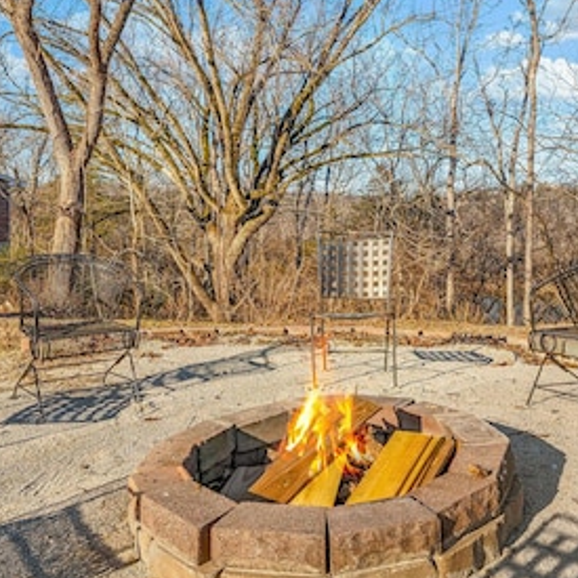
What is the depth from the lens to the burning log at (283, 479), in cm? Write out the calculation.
Edge pixels: (261, 500), (312, 449)
True size parallel to the image plane ~ 26.1 cm
Size in the image = sqrt((312 - 261)**2 + (500 - 449)**2) = 72 px
Focal length ~ 700 px
Depth = focal length * true size / size in the image = 700 * 26.1 / 72 = 253.8 cm
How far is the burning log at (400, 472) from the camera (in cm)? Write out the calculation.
Edge pixels: (346, 504), (454, 441)
True size parallel to the image plane ~ 45.0 cm
Size in the image = sqrt((454 - 346)**2 + (504 - 441)**2) = 125 px
Depth = focal length * true size / size in the image = 700 * 45.0 / 125 = 252.0 cm
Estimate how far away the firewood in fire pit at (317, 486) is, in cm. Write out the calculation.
Edge pixels: (343, 456), (295, 505)
True size parallel to the image plane ~ 24.4 cm
Size in the image = sqrt((343 - 295)**2 + (505 - 456)**2) = 69 px
Depth = focal length * true size / size in the image = 700 * 24.4 / 69 = 247.5 cm
